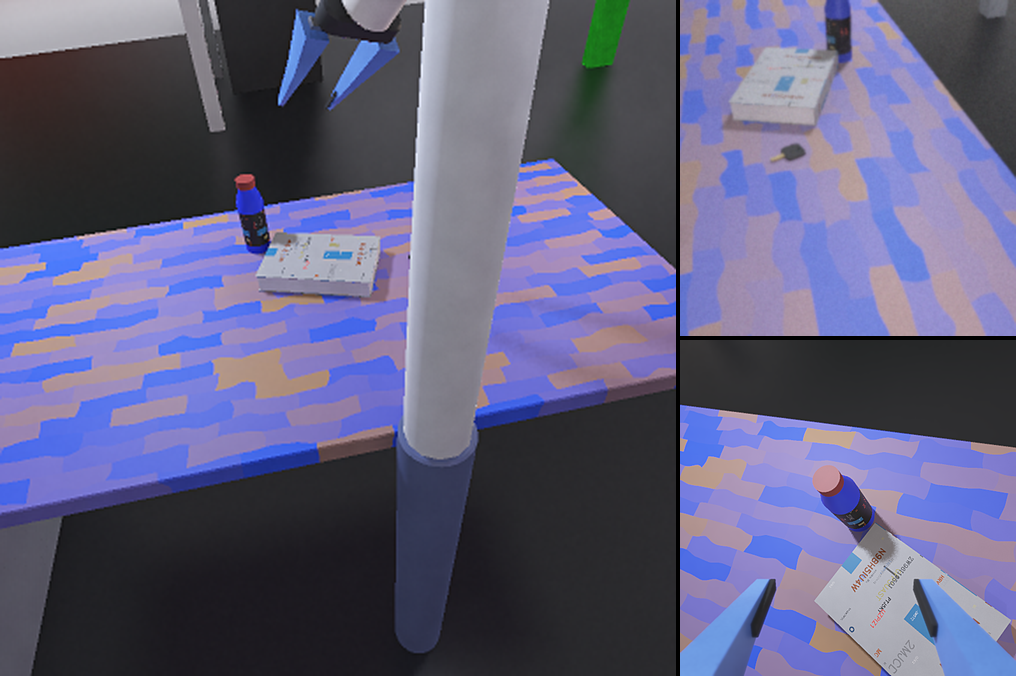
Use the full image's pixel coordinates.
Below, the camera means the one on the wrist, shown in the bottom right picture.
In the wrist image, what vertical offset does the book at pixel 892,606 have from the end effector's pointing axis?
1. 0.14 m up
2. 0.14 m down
2. 0.14 m down

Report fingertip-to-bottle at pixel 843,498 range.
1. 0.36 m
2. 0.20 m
2. 0.20 m

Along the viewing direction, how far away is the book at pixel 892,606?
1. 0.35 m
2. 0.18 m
1. 0.35 m

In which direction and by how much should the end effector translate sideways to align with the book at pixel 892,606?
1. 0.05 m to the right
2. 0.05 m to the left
1. 0.05 m to the right

